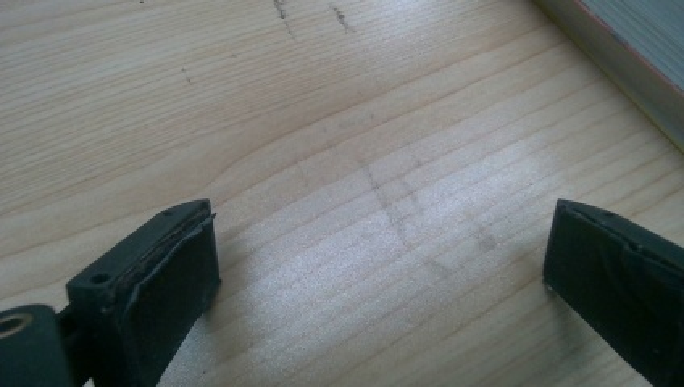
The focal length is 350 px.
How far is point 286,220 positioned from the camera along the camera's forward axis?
106 millimetres

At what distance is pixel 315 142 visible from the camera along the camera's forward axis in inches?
4.59

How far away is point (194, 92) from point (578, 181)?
133 mm

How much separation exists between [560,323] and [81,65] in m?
0.183

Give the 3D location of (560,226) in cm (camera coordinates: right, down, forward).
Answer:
(5.0, 0.8, 8.0)

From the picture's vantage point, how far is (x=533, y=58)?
0.428 feet

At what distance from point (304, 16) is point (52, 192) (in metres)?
0.109

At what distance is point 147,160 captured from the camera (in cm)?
11.5

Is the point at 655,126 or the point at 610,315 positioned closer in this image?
the point at 610,315

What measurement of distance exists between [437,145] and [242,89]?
0.235 ft

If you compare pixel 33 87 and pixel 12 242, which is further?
pixel 33 87

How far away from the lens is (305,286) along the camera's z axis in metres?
0.098

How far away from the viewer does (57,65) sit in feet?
0.433

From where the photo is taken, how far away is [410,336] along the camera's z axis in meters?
0.093

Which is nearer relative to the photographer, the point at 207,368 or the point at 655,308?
the point at 655,308

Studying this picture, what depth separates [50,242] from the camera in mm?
104

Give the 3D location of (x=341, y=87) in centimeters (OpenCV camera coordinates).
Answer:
(-0.1, -3.8, 12.6)
